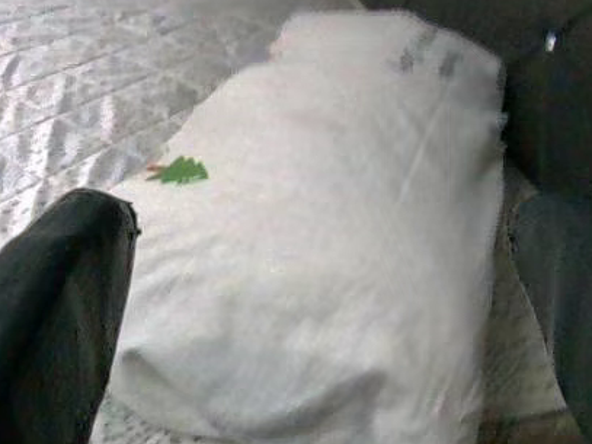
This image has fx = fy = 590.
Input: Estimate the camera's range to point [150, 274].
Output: 43.2 centimeters
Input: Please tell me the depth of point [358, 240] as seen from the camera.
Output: 42.6 centimeters
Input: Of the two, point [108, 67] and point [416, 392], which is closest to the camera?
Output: point [416, 392]
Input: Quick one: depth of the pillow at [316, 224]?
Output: 43.1 centimeters
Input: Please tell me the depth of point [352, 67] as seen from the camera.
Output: 58.1 centimeters
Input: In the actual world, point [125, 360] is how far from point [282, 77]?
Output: 29.6 centimeters
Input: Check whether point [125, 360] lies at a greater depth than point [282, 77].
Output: no
